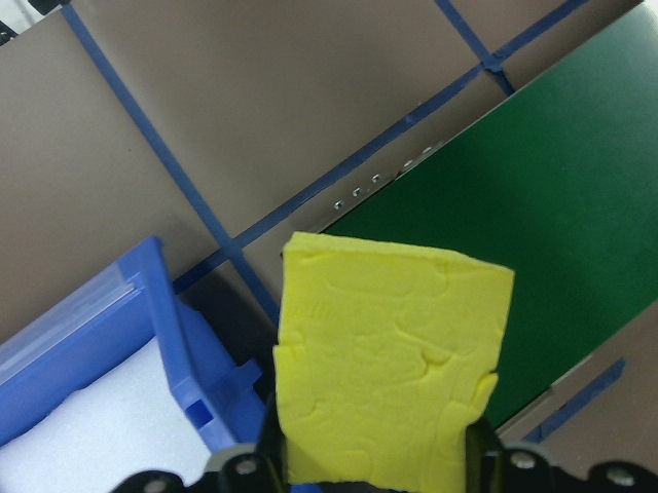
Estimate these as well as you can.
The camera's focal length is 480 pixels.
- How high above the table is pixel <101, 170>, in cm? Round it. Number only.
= 0
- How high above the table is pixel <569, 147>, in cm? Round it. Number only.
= 7
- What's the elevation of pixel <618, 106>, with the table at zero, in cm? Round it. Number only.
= 7
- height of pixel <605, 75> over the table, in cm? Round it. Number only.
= 7
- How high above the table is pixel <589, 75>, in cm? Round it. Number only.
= 7
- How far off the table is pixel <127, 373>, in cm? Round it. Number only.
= 3
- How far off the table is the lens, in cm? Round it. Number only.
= 35
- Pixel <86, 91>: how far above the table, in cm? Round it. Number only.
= 0
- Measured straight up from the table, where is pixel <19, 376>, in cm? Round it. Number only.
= 6
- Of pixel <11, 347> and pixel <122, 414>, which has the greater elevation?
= pixel <11, 347>
